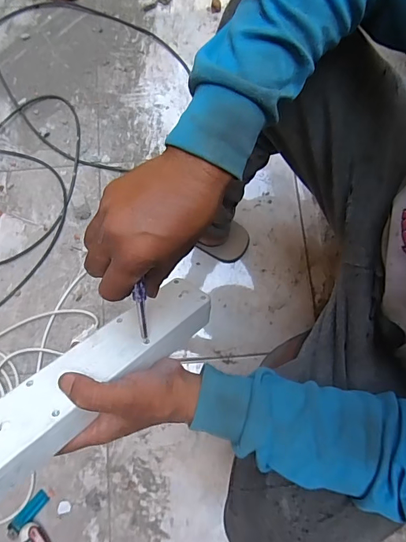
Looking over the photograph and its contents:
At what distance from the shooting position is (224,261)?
2.558 feet

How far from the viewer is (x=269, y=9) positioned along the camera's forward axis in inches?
10.13

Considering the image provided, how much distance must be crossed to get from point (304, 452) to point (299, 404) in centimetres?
3.8

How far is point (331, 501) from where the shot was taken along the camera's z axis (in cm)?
38.9

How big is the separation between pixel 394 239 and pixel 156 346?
0.244m

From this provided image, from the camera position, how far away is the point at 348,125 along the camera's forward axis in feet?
1.308

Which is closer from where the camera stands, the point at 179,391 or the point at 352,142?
the point at 179,391

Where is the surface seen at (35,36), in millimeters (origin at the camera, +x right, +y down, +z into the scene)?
(-377, -527, 828)

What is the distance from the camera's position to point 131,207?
27.8 centimetres

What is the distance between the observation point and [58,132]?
0.802 meters

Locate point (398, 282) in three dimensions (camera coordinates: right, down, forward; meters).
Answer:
(0.186, 0.008, 0.393)

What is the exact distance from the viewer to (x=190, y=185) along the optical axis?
27.5 cm

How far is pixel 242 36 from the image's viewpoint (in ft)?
0.863

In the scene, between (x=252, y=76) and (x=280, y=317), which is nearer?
(x=252, y=76)

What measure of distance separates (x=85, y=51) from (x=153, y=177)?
71.2 cm

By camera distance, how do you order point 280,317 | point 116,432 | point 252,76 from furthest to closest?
point 280,317
point 116,432
point 252,76

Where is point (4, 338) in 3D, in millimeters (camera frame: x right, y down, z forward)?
(-368, 120, 748)

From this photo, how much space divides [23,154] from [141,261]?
2.152 ft

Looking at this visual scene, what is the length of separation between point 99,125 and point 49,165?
13.2 centimetres

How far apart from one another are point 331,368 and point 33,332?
1.774ft

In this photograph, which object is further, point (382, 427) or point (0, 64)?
point (0, 64)

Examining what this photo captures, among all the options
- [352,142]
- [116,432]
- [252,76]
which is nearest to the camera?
[252,76]

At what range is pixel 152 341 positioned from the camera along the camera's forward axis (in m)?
0.394
